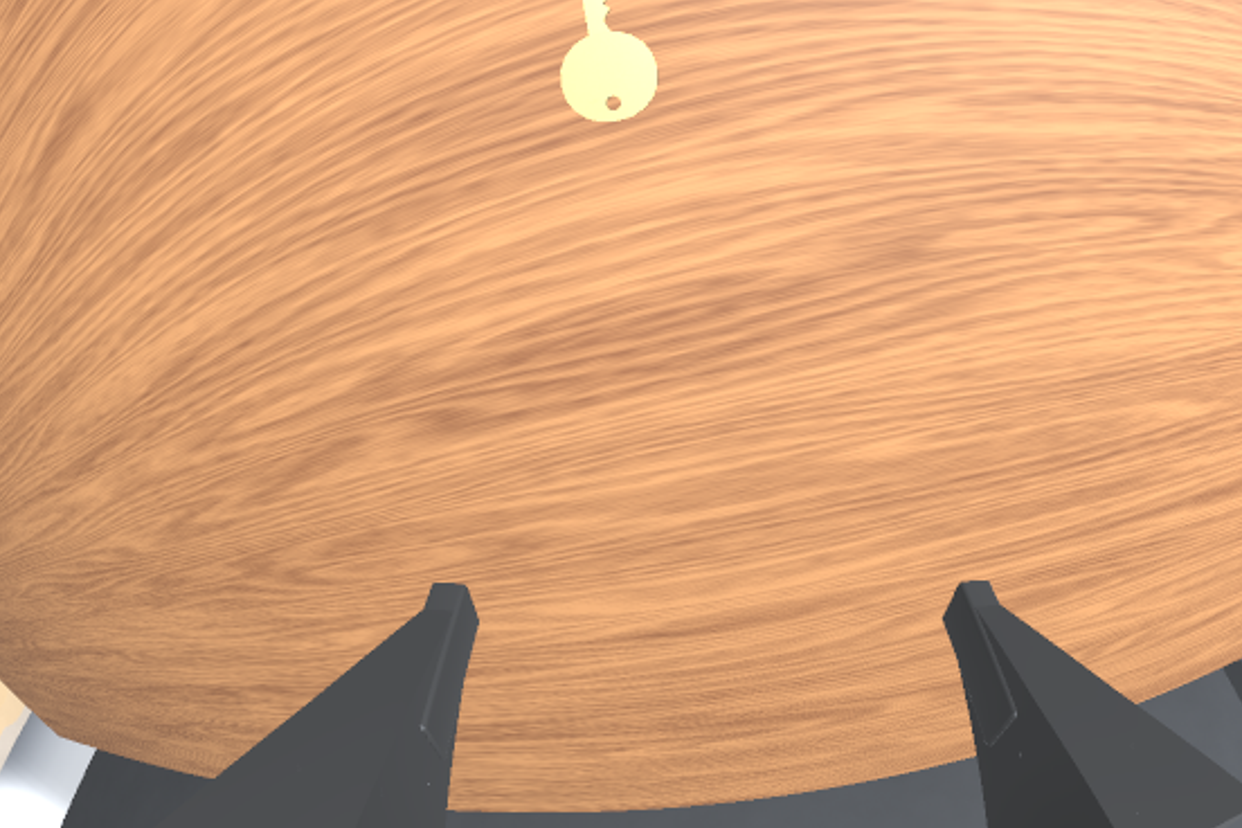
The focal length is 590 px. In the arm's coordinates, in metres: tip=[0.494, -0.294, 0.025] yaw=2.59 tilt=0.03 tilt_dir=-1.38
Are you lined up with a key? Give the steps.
Key: at (606, 64)
Going straight down, the gripper lands at: (705, 379)
Gap right in the image ≈ -0.029 m
Gap up in the image ≈ 0.095 m
Image right, in the arm's axes = (cos(yaw), sin(yaw)) = (cos(2.59), sin(2.59)) = (-0.852, 0.524)
Image up, in the arm's axes = (-sin(yaw), cos(yaw)) = (-0.524, -0.852)
Move = gap right × image right + gap up × image up = -0.029 × (-0.852, 0.524) + 0.095 × (-0.524, -0.852) = (-0.025, -0.096) m
Target = tip + move = (0.494, -0.294) + (-0.025, -0.096) = (0.469, -0.390) m
Distance to move = √((-0.025)² + (-0.096)²) = 0.099 m
Lined up (within 0.02 m)? 0.099 ≥ 0.02, so no
